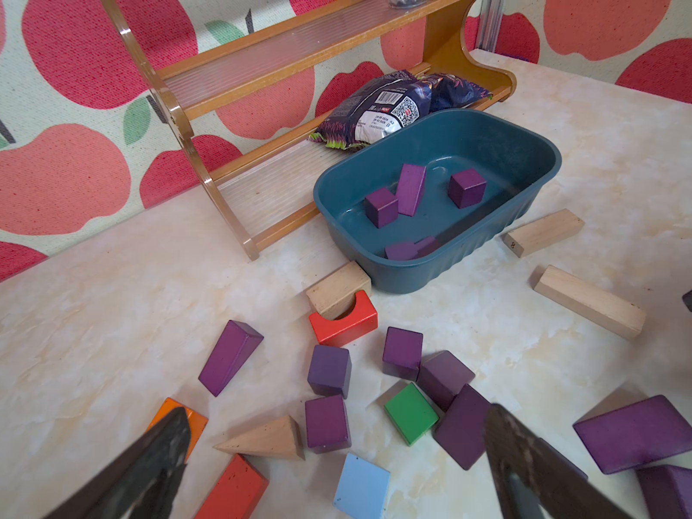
- depth to point (319, 436): 20.9 cm
- lens-to-point (103, 151) distance: 39.9 cm
- depth of point (395, 168): 38.1 cm
- viewer distance to point (386, 134): 36.5 cm
- sensor-to-point (409, 196) distance: 35.6 cm
- distance point (319, 436) to point (409, 196): 25.9 cm
